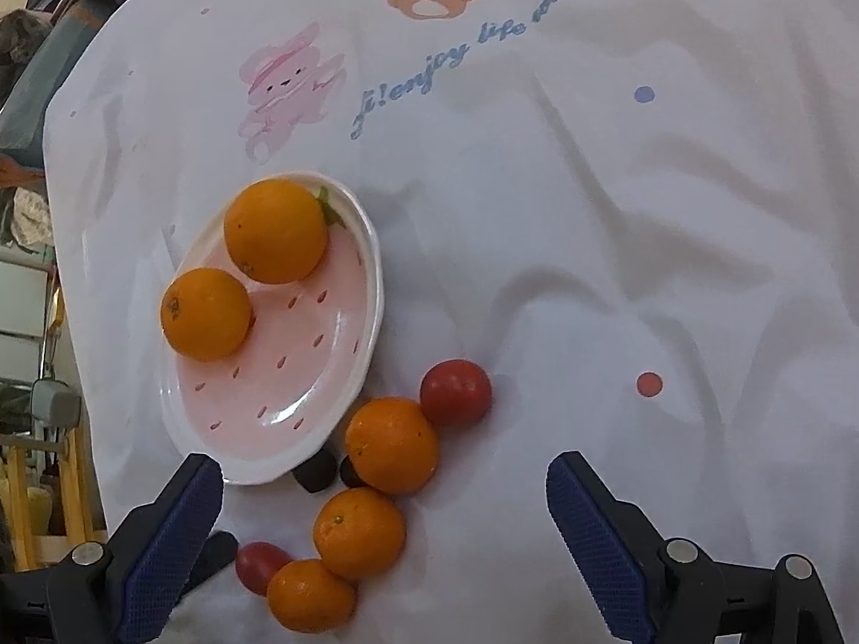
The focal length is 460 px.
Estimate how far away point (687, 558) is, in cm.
6.5
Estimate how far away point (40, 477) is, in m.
1.646
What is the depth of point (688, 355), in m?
0.143
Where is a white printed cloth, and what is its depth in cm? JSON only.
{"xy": [660, 120], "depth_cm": 16.1}
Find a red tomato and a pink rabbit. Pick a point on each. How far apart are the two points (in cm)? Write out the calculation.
Red tomato: pixel (454, 392), depth ≈ 18.4 cm
Pink rabbit: pixel (288, 83), depth ≈ 33.0 cm
Offset in the image plane ≈ 25.3 cm
Depth offset = 33.0 - 18.4 = 14.6 cm
Straight-line distance = sqrt(offset in the image plane^2 + depth offset^2) = sqrt(25.3^2 + 14.6^2) = 29.2 cm
